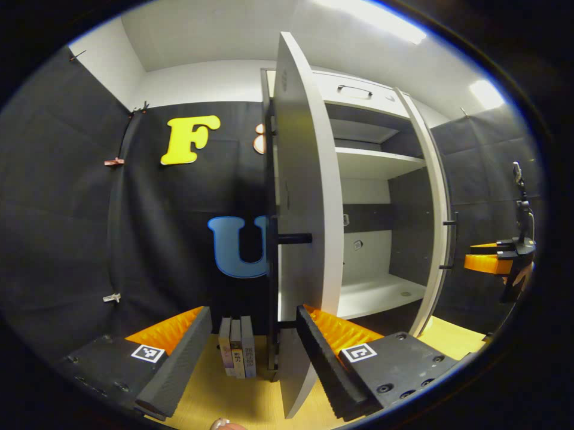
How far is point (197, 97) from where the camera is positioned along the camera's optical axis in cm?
84.7

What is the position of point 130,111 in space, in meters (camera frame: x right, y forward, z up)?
(-0.767, 0.589, 0.628)

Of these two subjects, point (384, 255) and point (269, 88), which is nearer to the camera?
point (269, 88)

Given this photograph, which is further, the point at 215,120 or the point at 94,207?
the point at 215,120

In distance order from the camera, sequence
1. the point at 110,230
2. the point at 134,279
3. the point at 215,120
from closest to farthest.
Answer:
the point at 110,230
the point at 134,279
the point at 215,120

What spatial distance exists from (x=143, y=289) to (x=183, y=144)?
825 millimetres

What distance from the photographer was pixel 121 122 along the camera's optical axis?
542 mm

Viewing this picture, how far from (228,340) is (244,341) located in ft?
0.16

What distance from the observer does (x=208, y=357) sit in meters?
0.58

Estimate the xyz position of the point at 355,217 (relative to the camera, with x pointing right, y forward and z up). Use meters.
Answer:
(0.263, 0.699, -0.008)

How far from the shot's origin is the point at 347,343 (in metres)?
0.08

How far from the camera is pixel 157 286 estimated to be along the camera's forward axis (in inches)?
26.84

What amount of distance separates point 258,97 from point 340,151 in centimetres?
87.0

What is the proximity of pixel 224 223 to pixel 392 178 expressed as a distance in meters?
0.78

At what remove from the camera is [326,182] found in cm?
13.8

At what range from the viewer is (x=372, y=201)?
28.16 inches

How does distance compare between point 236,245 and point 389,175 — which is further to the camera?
point 236,245

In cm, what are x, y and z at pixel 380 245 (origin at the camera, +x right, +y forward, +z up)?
(39.0, 71.5, -13.6)

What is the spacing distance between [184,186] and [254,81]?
93.7cm

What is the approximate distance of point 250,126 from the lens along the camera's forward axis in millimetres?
911

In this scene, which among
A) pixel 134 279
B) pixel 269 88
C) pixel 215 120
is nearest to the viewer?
pixel 269 88

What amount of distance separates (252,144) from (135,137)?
61.7cm

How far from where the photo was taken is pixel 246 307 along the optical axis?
33.77 inches
